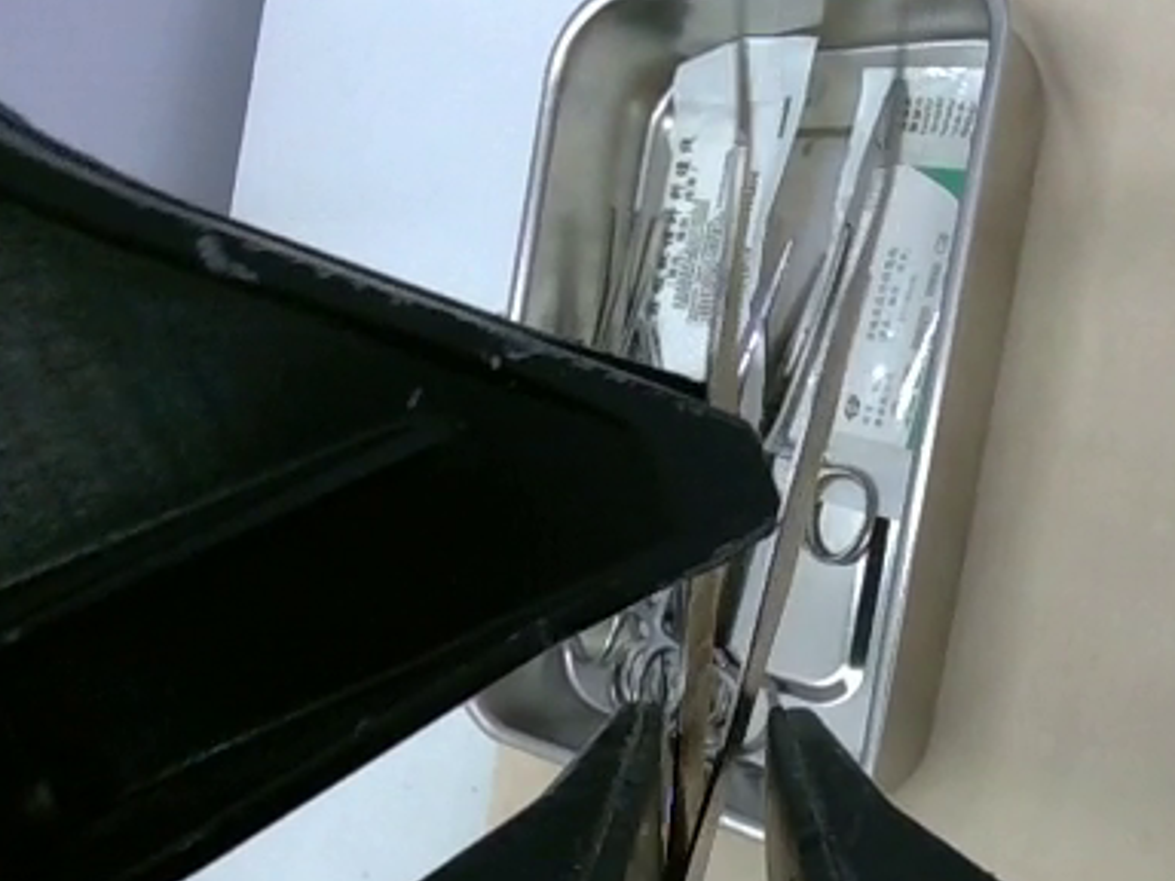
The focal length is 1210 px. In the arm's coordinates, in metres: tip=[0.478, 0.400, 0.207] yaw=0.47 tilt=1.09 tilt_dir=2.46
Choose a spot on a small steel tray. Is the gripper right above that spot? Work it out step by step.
Small steel tray: pixel (919, 1)
Going straight down, the gripper lands at: (695, 713)
Offset right in the image ≈ -0.055 m (as if seen from straight overhead; perspective puts the point's pixel right of the landing spot)
Offset up in the image ≈ 0.186 m
Image right, in the arm's axes = (cos(yaw), sin(yaw)) = (cos(0.47), sin(0.47)) = (0.892, 0.453)
Image up, in the arm's axes = (-sin(yaw), cos(yaw)) = (-0.453, 0.892)
Move = offset right · image right + offset up · image up = -0.055 · (0.892, 0.453) + 0.186 · (-0.453, 0.892) = (-0.133, 0.141) m
Goal = tip + move = (0.478, 0.400) + (-0.133, 0.141) = (0.345, 0.541) m
Distance to move = √((-0.133)² + 0.141²) = 0.194 m
Lined up (within 0.02 m)? 0.194 ≥ 0.02, so no
